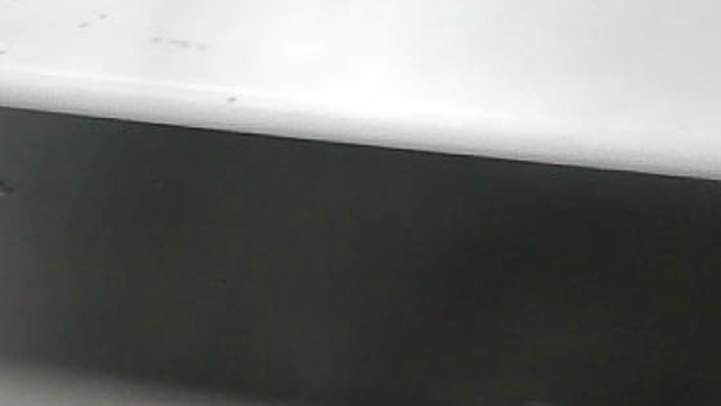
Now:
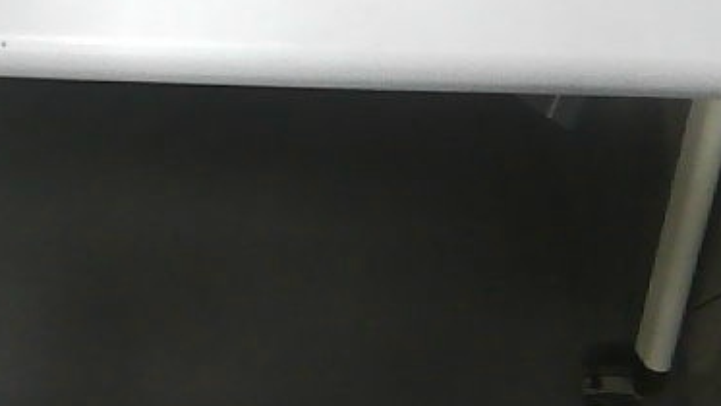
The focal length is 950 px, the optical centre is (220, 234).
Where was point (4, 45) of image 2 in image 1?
[234, 100]
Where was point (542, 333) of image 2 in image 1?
out of view
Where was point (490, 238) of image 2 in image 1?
[707, 252]
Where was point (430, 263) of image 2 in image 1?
[634, 274]
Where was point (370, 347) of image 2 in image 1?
[556, 358]
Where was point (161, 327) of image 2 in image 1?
[331, 314]
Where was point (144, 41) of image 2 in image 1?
[393, 107]
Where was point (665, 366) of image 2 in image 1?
out of view
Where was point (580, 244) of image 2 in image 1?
out of view
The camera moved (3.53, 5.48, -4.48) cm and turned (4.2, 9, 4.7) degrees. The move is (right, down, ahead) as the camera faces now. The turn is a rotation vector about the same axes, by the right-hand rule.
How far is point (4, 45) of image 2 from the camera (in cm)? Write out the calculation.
In image 1: (234, 100)
Lens distortion: small
Without the rotation = (234, 100) rotated by (-4.2, -9, -4.7) degrees = (76, 175)
Parallax in y = 175 - 45 = 130 px
Pixels from centre = 175 - 234 = -59 px
Depth = (focal length * move down - pixels from centre * move ahead) / parallax = (950 * 5.48 - (-59) * (-4.48)) / 130 = (5206 - 264.32) / 130 = 4941.68 / 130 = 38.0 cm
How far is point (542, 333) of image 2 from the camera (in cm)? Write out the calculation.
In image 1: out of view, so can't triangulate
Depth by eye: about 107.5 cm
